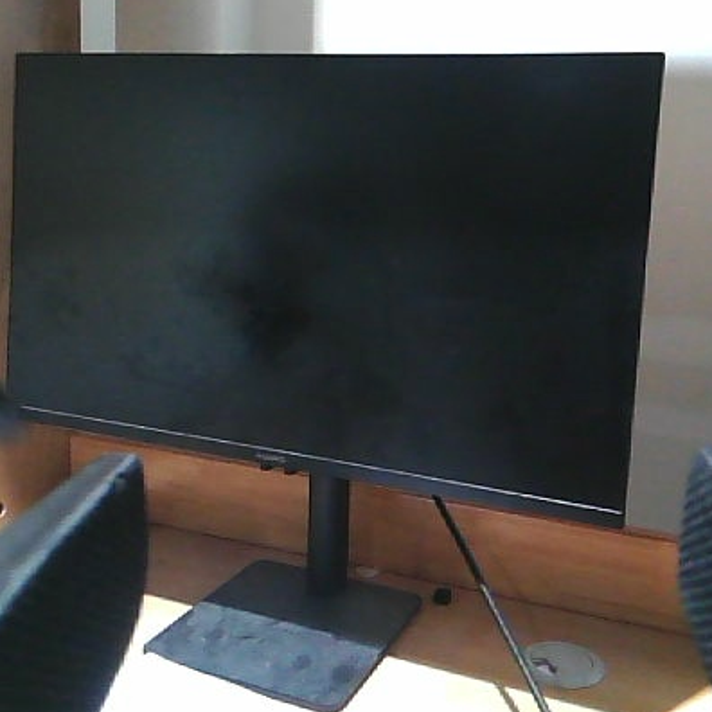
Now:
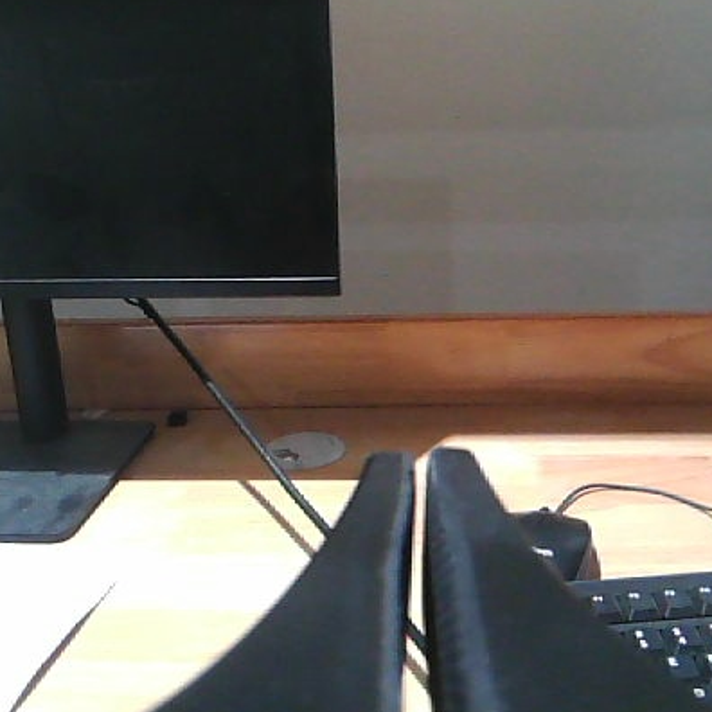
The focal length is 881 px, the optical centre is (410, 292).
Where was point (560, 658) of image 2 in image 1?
on the gripper
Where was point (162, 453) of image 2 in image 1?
[427, 634]
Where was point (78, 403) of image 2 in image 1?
[356, 559]
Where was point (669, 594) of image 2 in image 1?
out of view
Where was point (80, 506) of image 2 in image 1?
[350, 678]
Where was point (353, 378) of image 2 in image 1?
[619, 591]
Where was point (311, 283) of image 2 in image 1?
[596, 512]
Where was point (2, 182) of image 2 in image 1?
[334, 374]
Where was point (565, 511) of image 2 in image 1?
out of view
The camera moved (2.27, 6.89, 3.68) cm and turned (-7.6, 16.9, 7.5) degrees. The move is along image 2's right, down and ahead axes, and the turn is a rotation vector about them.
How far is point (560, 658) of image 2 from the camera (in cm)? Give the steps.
Same point in image 1: it moves with the camera, so can't triangulate
Depth by eye: about 7.0 cm
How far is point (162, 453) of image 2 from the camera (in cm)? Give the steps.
Same point in image 1: (427, 634)
Lens distortion: small
With the camera's turn undone = (427, 634) rotated by (7.6, -16.9, -7.5) degrees = (204, 525)
Shift in y = 525 - 453 = 72 px
Pixels from centre = 525 - 292 = 233 px
Depth = (focal length * move down - pixels from centre * move ahead) / shift = (881 * 6.89 - 233 * 3.68) / 72 = (6070.09 - 857.44) / 72 = 5212.65 / 72 = 72.4 cm
